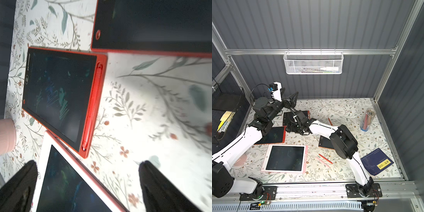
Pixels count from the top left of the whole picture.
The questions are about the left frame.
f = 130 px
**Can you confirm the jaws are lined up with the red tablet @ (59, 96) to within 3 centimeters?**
nope

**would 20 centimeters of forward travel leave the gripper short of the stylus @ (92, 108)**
nope

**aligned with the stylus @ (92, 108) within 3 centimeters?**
yep

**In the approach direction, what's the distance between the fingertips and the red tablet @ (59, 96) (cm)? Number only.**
14.3

